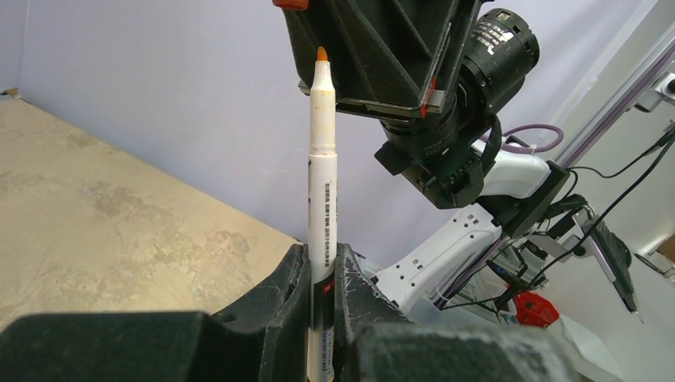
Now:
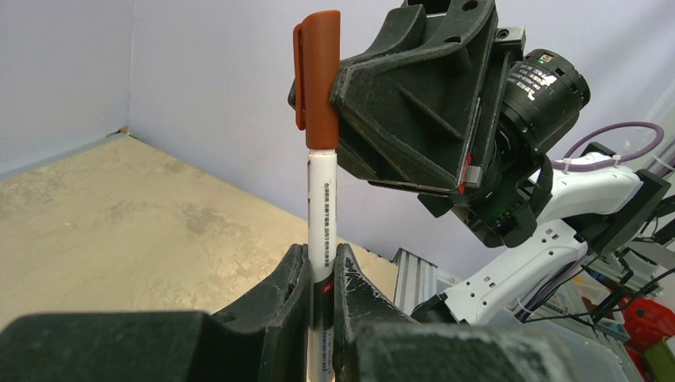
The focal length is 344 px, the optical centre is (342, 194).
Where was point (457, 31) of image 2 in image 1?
out of view
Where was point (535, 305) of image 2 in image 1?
[451, 294]
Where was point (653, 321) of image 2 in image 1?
[537, 312]
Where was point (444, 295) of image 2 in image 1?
[375, 278]
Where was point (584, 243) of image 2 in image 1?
[499, 227]
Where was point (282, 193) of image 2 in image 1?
[210, 178]
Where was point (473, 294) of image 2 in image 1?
[402, 277]
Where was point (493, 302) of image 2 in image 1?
[421, 283]
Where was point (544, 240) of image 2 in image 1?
[466, 225]
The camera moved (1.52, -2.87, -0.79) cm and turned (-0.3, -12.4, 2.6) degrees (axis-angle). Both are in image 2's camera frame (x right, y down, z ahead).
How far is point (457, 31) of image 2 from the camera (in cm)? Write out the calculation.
In image 1: out of view, so can't triangulate
Depth by eye: about 15.9 cm
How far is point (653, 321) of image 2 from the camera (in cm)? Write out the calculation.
In image 1: (537, 312)
Lens distortion: small
Without the rotation = (537, 312) rotated by (0.3, 12.4, -2.6) degrees = (657, 318)
Disparity in x = 657 - 653 = 4 px, too small to triangulate
Depth by eye: about 224.8 cm
